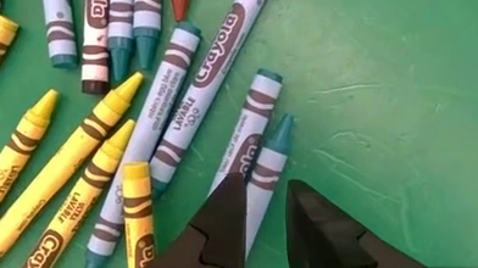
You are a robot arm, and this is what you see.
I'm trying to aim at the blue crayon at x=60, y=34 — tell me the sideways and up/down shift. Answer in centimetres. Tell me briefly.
Adjust 6.5 centimetres left and 3.9 centimetres up.
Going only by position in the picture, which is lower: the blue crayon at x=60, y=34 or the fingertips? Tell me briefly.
The fingertips are lower in the picture.
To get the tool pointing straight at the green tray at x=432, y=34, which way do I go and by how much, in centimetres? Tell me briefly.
The offset is 5.0 centimetres right and 4.1 centimetres up.
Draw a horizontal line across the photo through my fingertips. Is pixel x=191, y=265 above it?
No.
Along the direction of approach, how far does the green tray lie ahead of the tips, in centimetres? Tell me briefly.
Roughly 2.4 centimetres ahead of the tips.
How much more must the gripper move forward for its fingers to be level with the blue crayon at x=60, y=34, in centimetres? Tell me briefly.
Close to 3.7 centimetres.
